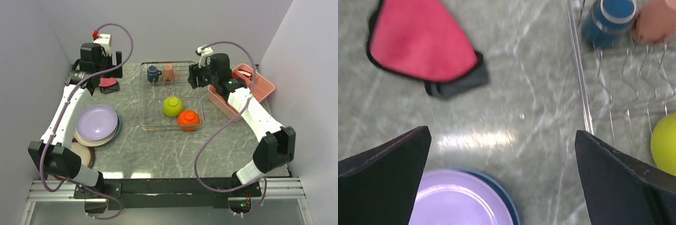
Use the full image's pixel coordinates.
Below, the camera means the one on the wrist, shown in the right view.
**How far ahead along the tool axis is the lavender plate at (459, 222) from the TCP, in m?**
0.024 meters

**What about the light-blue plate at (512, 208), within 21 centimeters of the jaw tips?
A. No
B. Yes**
A

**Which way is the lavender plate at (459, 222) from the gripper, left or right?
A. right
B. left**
B

